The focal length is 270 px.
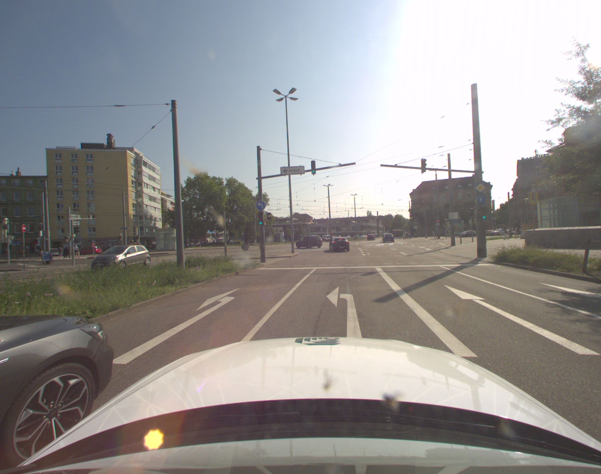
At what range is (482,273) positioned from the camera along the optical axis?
10168 millimetres

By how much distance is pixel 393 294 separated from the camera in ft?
22.6

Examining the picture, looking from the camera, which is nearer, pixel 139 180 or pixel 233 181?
pixel 139 180

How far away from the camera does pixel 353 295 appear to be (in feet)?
22.5

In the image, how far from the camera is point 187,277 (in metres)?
8.85

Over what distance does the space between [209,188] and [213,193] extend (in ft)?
4.97

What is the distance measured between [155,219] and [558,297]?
82999 mm

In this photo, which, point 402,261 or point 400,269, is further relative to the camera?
point 402,261

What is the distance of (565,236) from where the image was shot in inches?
709

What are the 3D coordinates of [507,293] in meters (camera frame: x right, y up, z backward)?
(5.29, -1.42, -6.66)

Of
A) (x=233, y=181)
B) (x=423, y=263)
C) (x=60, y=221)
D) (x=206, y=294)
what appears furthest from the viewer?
(x=233, y=181)

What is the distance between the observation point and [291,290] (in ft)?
25.6

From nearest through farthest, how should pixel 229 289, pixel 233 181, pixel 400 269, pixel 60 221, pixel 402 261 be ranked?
pixel 229 289 < pixel 400 269 < pixel 402 261 < pixel 60 221 < pixel 233 181

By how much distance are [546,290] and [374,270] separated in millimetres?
5968

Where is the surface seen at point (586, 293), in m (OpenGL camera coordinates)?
(7.01, -1.38, -6.32)

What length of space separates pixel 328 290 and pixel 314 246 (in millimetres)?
28795

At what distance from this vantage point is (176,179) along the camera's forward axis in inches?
441

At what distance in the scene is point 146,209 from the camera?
2744 inches

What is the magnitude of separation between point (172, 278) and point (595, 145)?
44.0 ft

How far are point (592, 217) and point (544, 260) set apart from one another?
71.4ft

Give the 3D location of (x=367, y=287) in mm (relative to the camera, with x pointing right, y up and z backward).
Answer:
(1983, -1470, -7849)

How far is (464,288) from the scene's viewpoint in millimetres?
7363

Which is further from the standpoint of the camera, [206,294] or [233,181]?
[233,181]
